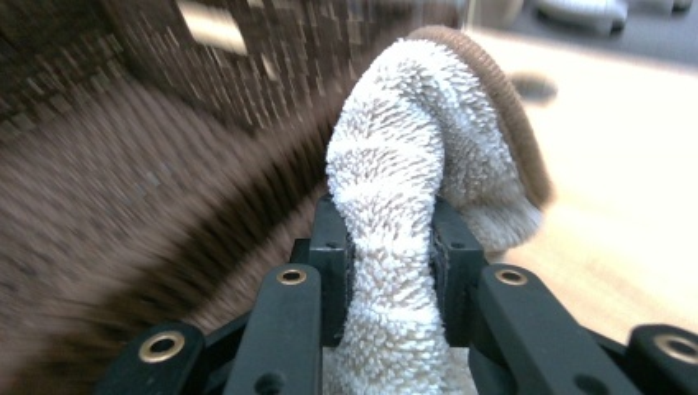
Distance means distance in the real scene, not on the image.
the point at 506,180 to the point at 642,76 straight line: 31.7 cm.
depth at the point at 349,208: 8.9 cm.
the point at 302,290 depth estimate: 6.7 cm.
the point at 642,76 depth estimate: 30.8 cm.
